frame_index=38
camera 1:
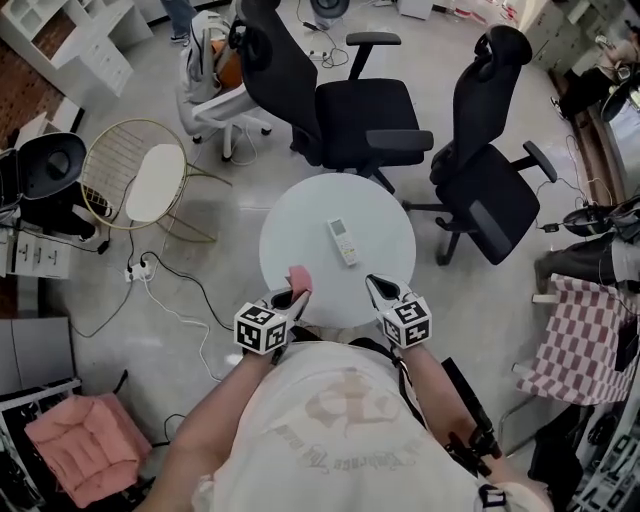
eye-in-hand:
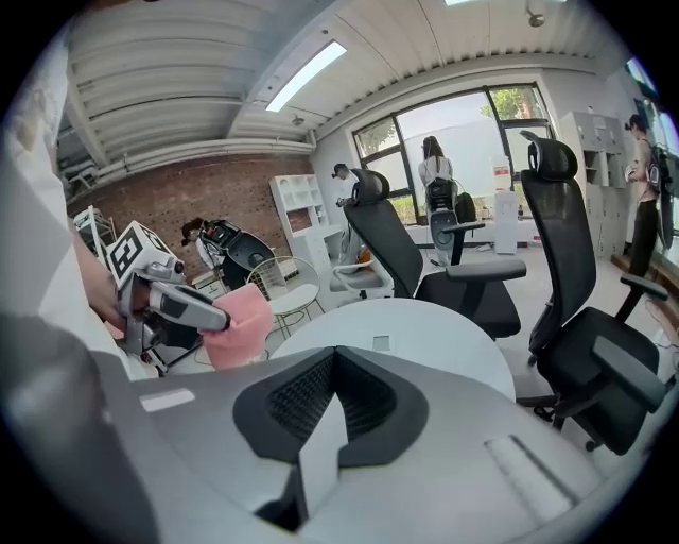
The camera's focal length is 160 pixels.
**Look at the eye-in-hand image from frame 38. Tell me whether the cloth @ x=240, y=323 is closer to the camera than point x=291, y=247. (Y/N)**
Y

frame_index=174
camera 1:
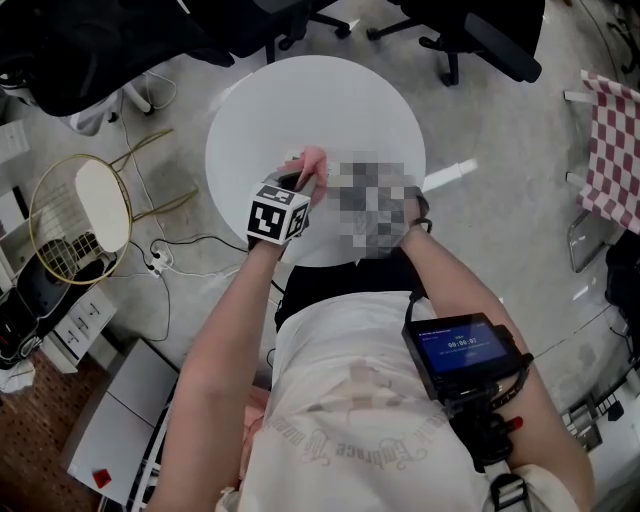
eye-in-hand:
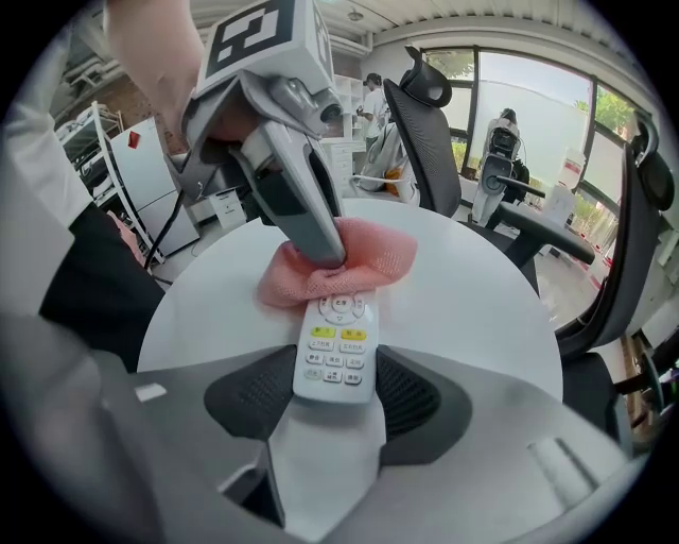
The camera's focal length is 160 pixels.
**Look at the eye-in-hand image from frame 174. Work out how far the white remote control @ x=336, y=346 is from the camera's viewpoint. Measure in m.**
0.10

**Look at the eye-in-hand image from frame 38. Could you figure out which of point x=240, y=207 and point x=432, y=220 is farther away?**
point x=240, y=207

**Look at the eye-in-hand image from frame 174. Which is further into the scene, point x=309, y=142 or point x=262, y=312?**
point x=262, y=312

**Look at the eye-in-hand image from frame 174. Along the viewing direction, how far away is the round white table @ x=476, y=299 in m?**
0.13

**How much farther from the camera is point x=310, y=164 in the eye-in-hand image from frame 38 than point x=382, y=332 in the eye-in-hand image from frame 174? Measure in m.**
3.46

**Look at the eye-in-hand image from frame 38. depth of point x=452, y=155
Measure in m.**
2.03

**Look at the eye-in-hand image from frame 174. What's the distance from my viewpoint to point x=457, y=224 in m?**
0.24

